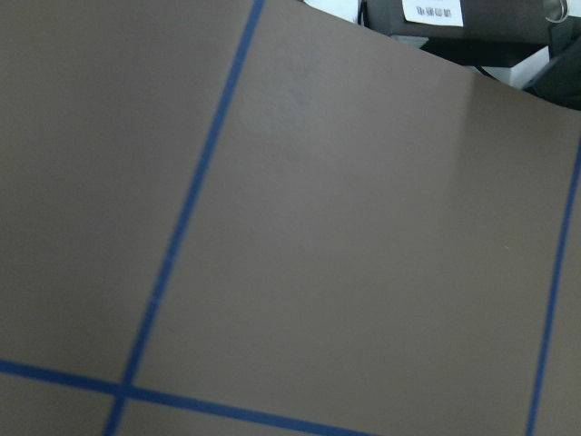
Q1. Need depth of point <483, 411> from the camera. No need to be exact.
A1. Approximately 17 in.

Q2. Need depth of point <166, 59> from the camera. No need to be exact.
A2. Approximately 15 in.

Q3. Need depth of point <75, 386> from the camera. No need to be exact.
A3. Approximately 13 in.

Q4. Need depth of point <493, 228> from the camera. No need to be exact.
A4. Approximately 18 in.

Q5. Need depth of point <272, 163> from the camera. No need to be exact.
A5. Approximately 16 in.

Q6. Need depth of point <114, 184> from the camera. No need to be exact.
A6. Approximately 14 in.

